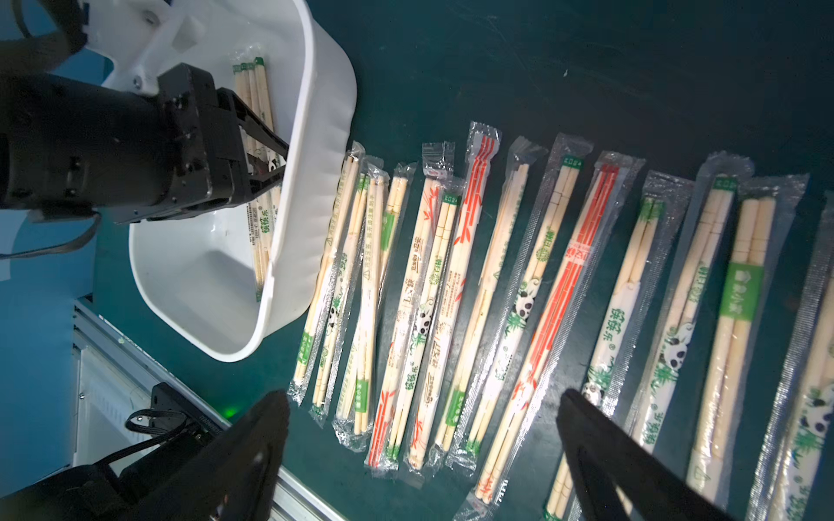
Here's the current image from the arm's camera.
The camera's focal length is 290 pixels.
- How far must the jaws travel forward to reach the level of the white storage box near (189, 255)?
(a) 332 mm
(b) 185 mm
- (b) 185 mm
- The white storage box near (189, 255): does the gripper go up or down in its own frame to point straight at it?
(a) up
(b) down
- (b) down
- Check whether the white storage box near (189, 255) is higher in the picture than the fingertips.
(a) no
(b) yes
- (b) yes
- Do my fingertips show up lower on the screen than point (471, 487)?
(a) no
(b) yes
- (a) no
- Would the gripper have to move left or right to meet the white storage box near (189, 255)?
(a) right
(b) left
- (b) left
